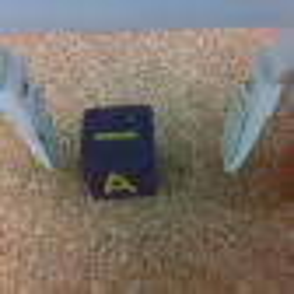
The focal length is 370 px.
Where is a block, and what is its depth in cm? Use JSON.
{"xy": [117, 155], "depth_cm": 16.8}
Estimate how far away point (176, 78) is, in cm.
23.8
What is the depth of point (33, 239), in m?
0.186
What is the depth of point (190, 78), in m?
0.237
